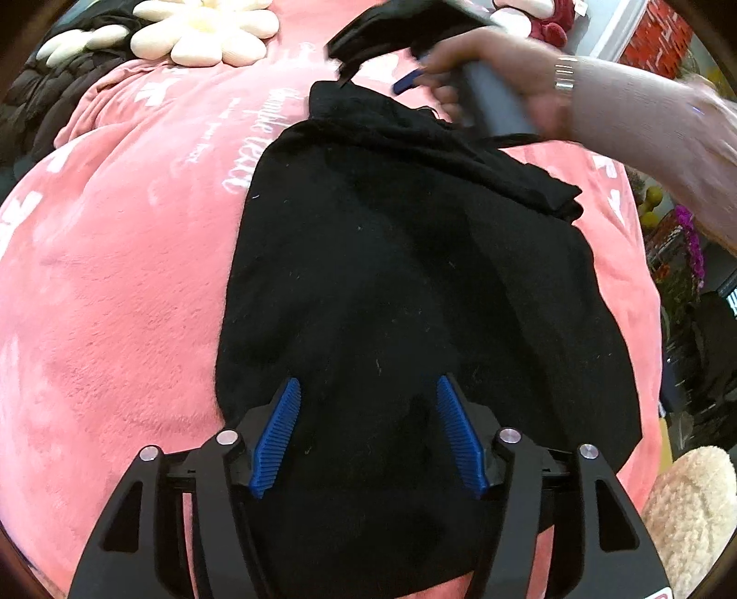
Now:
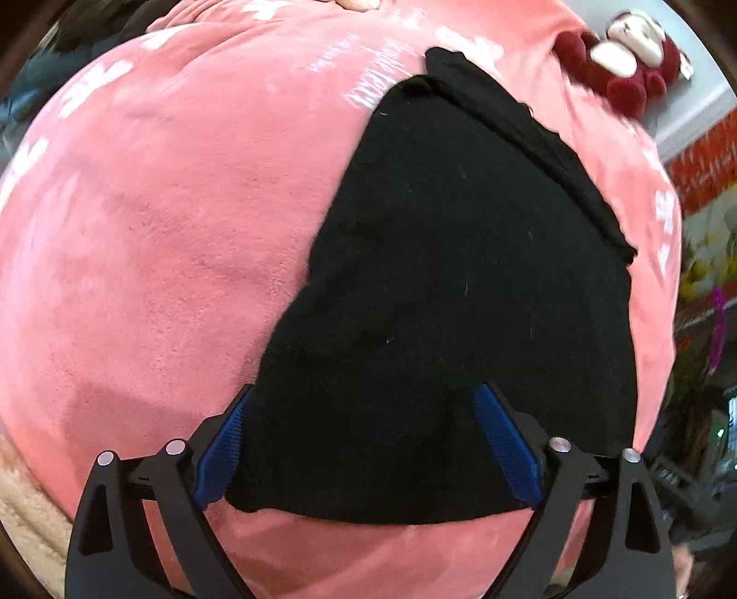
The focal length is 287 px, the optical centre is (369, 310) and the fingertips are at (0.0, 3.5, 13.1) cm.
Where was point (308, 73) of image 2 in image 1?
[187, 167]
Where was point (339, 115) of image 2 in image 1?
[219, 210]
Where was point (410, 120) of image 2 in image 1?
[293, 185]
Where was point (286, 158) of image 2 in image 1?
[175, 285]
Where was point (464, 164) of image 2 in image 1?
[363, 213]
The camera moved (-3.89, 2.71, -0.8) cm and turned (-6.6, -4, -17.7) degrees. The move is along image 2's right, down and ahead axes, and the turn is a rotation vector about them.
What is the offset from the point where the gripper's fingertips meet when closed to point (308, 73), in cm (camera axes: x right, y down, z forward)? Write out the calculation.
In image 1: (187, 167)
Lens distortion: too large to triangulate
Depth by eye ~ 18.0 cm
Right of the camera ~ -5.3 cm
Down from the camera ~ -20.4 cm
Offset = (right, down, depth) - fingertips = (-5.3, -20.4, 18.0) - (0.0, 3.5, 13.1) = (-5.3, -23.9, 4.9) cm
If I closed now, would that point be between the fingertips? no
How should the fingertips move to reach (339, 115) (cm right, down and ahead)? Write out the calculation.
In image 1: (219, 210)
Lens distortion: too large to triangulate
Depth by eye ~ 16.5 cm
Right of the camera ~ -2.1 cm
Down from the camera ~ -13.5 cm
Offset = (right, down, depth) - fingertips = (-2.1, -13.5, 16.5) - (0.0, 3.5, 13.1) = (-2.1, -17.0, 3.4) cm
If I closed now, would that point be between the fingertips? no
